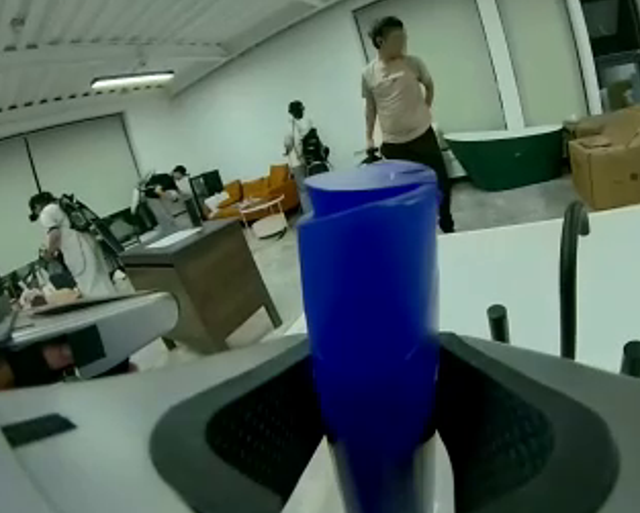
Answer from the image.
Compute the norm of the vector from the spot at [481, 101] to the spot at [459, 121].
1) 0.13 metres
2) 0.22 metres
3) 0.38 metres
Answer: 3
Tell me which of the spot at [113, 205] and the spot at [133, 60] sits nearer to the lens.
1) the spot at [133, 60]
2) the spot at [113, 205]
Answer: 1
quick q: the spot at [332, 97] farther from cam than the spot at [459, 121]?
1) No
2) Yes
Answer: 2
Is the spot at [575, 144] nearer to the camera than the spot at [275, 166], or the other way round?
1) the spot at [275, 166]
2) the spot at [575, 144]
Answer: 2
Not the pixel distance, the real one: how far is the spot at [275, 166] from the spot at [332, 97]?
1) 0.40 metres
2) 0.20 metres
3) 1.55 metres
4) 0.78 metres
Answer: 3
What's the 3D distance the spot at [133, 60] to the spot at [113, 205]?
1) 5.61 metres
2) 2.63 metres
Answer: 2
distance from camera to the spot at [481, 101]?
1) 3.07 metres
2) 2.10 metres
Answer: 1
